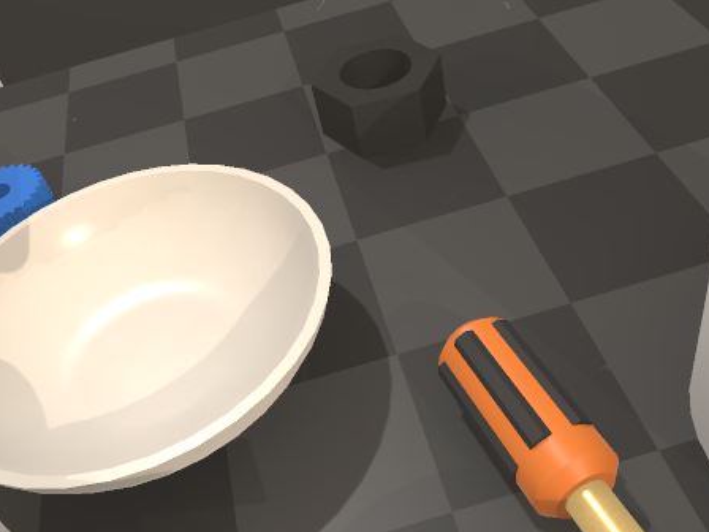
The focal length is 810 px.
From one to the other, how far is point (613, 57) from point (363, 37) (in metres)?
0.10

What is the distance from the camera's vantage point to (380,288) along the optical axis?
0.745ft

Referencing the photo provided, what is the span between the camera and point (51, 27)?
577 millimetres

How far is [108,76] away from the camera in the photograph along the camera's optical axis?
13.66 inches

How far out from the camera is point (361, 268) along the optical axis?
23.4 cm

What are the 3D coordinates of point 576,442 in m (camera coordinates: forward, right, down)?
(0.158, 0.044, 0.035)

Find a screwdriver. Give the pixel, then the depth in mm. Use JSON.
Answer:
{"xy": [573, 480], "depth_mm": 155}

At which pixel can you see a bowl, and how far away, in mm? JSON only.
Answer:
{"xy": [122, 330], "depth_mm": 228}

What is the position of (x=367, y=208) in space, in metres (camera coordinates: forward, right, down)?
(0.253, 0.004, -0.018)

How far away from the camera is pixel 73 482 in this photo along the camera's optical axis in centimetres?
16.4

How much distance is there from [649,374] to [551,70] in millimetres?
136

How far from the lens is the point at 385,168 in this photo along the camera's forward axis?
0.27 meters

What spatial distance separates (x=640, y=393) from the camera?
0.615ft

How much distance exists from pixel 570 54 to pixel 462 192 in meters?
0.08

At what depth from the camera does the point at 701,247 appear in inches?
8.51

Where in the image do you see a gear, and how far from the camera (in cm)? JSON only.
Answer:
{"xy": [0, 201], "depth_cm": 27.4}
